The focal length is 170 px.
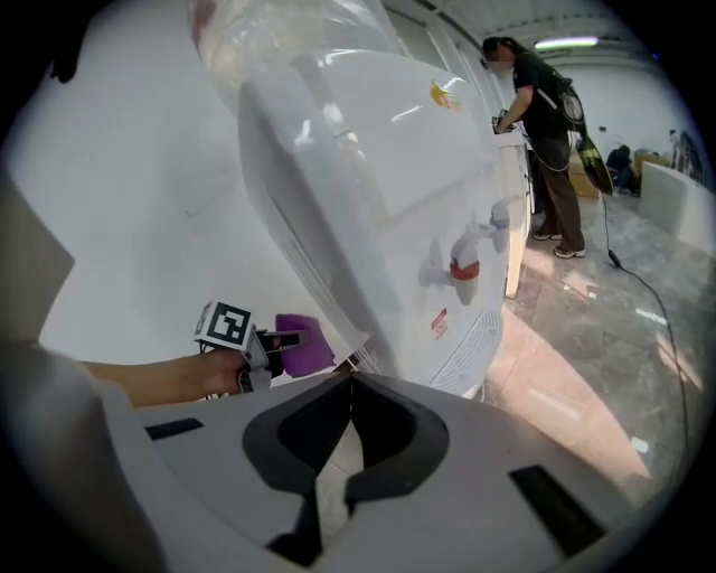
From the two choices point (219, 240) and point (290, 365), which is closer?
point (290, 365)

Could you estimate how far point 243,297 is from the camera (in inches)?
19.31

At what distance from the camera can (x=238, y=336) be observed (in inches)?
8.24

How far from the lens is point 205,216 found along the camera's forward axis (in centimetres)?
38.0

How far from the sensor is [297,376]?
0.956ft

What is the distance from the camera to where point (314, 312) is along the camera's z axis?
64.5 cm

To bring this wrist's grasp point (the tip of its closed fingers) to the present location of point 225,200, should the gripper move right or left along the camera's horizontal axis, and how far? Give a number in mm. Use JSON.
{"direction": "left", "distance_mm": 391}

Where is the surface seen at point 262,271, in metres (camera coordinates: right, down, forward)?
(-0.309, -0.052, 0.507)

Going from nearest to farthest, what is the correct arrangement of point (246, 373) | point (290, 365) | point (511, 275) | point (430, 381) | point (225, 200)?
point (246, 373) → point (430, 381) → point (290, 365) → point (225, 200) → point (511, 275)

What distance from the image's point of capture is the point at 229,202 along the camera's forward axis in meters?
0.409

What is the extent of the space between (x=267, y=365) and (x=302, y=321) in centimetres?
10.5

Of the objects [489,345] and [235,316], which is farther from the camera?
[489,345]

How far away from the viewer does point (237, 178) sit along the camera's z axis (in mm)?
401

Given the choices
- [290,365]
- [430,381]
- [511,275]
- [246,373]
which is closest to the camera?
[246,373]

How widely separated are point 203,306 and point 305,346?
1.342ft

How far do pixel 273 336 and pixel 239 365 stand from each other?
7.1cm

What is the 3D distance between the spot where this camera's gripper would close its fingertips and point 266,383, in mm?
212

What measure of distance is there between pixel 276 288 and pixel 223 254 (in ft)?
0.669

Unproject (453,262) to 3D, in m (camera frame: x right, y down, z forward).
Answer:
(0.081, -0.021, 0.129)

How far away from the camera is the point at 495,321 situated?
0.274 m

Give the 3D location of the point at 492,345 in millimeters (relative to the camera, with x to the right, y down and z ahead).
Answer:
(246, 105, 249)

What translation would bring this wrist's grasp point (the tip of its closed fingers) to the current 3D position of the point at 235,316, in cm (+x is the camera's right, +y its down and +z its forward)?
(-17.3, -1.0, 11.0)

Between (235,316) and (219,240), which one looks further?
(219,240)

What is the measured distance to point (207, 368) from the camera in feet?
0.601

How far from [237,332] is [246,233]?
0.382 meters

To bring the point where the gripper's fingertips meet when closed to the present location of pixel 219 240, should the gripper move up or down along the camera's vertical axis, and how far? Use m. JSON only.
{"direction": "up", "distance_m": 0.197}

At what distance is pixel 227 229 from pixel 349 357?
2.413 ft
